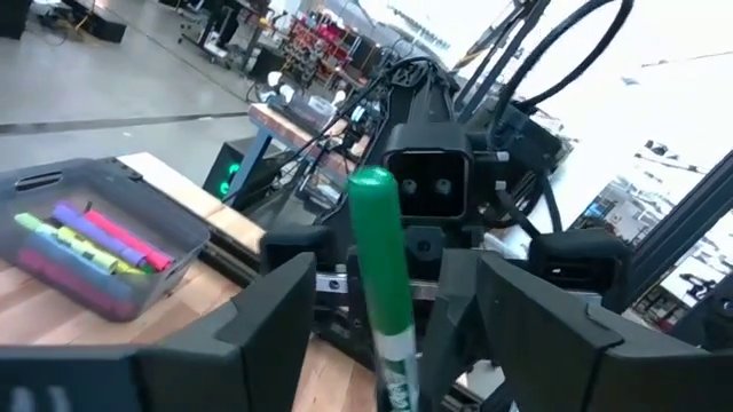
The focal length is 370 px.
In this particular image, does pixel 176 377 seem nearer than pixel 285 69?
Yes

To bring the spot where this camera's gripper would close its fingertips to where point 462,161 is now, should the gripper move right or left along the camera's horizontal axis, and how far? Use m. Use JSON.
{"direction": "right", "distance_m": 0.039}

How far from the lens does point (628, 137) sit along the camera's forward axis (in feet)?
11.66

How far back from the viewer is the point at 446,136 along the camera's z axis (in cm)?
20.8

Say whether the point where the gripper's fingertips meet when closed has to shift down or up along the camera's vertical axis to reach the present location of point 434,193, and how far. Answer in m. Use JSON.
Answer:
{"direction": "up", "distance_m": 0.028}

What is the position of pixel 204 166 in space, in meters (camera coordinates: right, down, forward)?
(-1.212, -0.319, 2.718)

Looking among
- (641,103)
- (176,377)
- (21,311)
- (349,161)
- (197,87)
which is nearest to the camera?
(176,377)

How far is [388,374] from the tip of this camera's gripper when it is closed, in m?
0.04

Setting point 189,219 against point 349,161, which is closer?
point 189,219

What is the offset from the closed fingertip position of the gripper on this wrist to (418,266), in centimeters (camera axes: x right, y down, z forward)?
(1.7, 1.2, 9.6)

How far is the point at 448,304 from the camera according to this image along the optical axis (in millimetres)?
163

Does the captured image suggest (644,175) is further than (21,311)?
Yes

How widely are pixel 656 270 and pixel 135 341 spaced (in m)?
0.65

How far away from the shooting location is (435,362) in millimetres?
144

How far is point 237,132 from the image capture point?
12.150 feet

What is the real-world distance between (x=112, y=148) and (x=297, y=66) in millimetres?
2395

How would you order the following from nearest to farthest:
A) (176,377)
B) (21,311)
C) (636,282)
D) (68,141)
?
(176,377), (21,311), (636,282), (68,141)

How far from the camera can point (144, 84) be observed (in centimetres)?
329.0

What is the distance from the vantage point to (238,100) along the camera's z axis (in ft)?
13.97

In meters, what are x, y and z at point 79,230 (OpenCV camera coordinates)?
(-0.353, 0.025, 0.447)

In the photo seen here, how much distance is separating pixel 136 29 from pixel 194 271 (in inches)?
183.47

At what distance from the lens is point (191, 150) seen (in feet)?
9.26

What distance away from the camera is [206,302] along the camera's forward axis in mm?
506

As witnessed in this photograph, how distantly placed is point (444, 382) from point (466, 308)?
1.26 inches

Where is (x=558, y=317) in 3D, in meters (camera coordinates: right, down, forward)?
(0.036, 0.020, 0.070)

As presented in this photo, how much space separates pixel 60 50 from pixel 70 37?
294 mm

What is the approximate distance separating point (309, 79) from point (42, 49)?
2.27 m
